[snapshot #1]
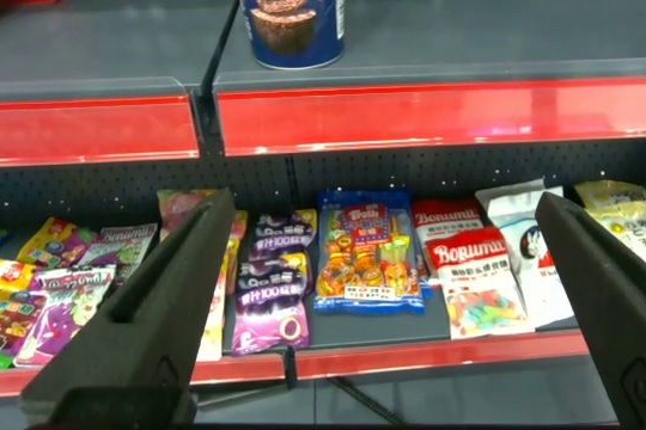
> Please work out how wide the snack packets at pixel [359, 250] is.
0.151m
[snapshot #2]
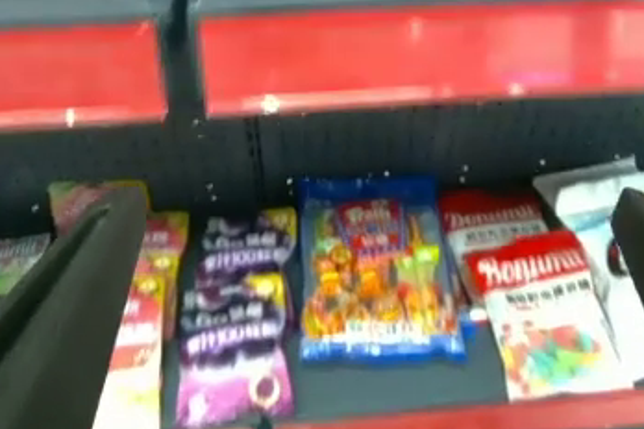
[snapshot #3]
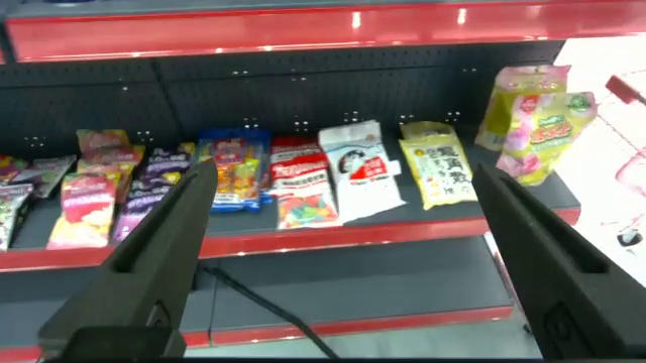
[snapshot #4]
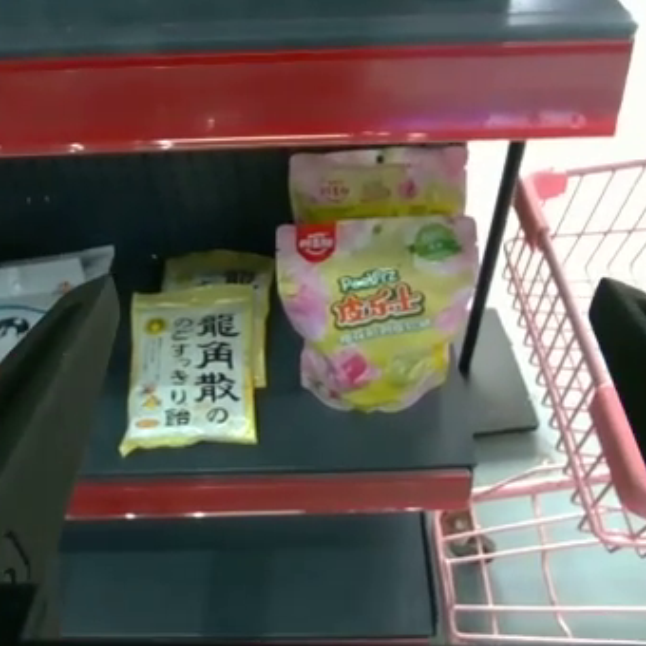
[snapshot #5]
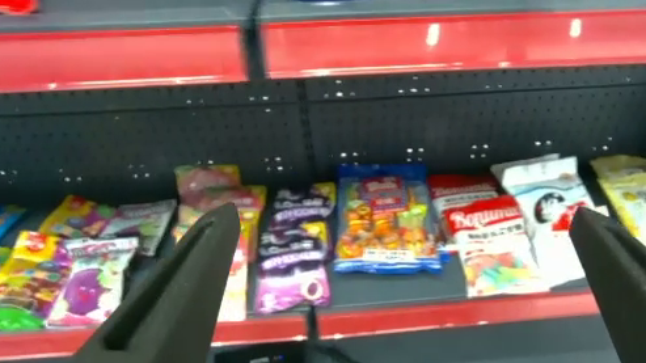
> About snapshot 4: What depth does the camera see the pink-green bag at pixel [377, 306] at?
0.540m
